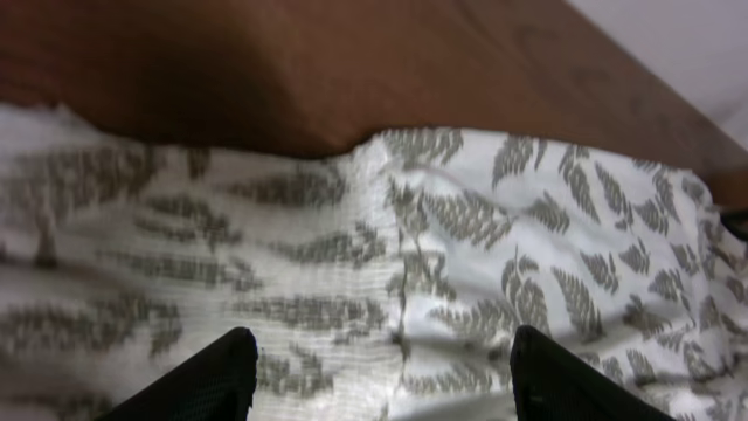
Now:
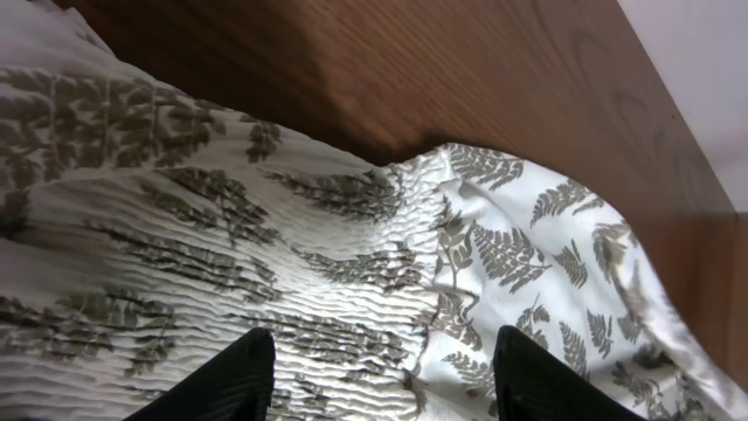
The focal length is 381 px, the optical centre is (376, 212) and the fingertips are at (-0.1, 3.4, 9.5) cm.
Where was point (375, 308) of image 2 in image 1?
[350, 279]
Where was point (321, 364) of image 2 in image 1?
[311, 331]
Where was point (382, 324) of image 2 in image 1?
[360, 292]
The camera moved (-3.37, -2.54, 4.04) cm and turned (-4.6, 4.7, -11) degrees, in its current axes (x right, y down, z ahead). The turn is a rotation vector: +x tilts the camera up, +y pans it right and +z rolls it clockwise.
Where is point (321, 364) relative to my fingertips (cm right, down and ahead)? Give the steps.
In image 1: (311, 331)
Lens distortion: small
Without the rotation = (311, 331) rotated by (4.6, -4.7, 11) degrees = (261, 283)
Shift in y = 283 - 364 = -81 px
Pixels from centre = 283 - 212 = 71 px
Depth = (focal length * move down - pixels from centre * move ahead) / shift = (381 * (-2.54) - 71 * 4.04) / (-81) = (-967.74 - 286.84) / (-81) = -1254.58 / (-81) = 15.5 cm
Right of the camera = (x - centre x) * depth / focal length = (321 - 376) * 15.5 / 381 = -2.2 cm
Down from the camera = (y - centre y) * depth / focal length = (364 - 212) * 15.5 / 381 = 6.2 cm
From the fingertips = (right, down, depth) - fingertips = (-2.2, 6.2, 15.5) - (-0.1, 3.4, 9.5) = (-2.1, 2.8, 6.0) cm
Between the fingers? no
